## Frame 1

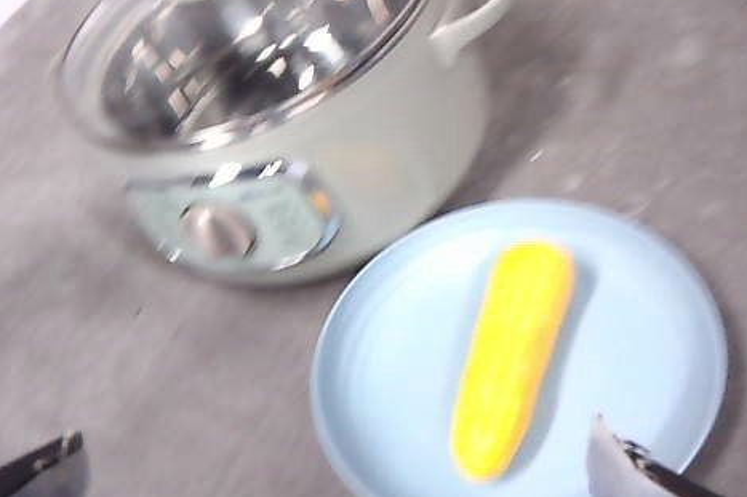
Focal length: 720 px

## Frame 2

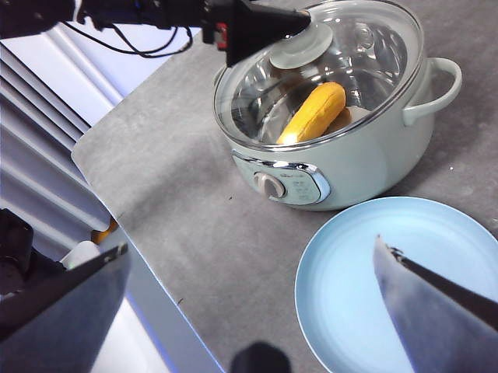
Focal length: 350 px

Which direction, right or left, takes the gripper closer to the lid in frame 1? left
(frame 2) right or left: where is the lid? right
